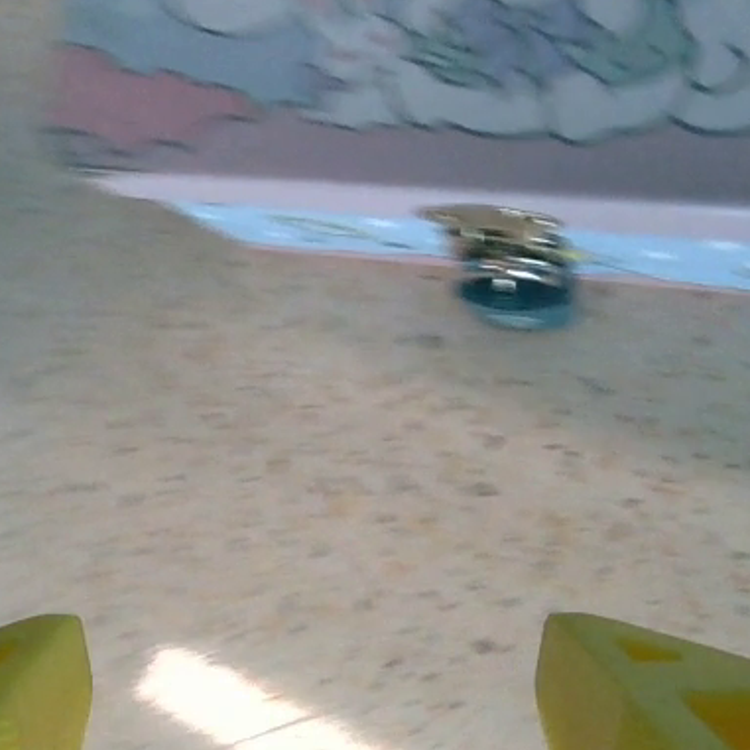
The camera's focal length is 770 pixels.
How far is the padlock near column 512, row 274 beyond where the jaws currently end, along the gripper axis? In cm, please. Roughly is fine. 8 cm
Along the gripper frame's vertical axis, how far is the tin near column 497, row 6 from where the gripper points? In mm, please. Up by 70 mm
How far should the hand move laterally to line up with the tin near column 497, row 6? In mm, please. Right by 29 mm
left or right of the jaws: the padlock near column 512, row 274 Right
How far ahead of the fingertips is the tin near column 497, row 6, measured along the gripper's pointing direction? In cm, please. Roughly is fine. 6 cm
